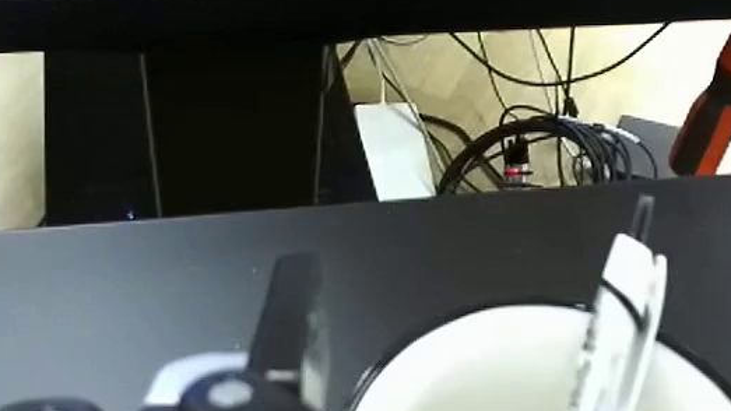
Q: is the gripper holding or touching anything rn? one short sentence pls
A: I don't see anything held between the two fingers, though their lower parts are blurry and cut off by the frame.
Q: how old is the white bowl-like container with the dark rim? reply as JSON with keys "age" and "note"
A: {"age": null, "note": "can't tell the container's age from a photo"}
Q: What's the depth of pixel (379, 45) in this frame? [feet]
A: 5
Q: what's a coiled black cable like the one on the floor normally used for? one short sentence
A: It's normally used to carry power or signals between devices.
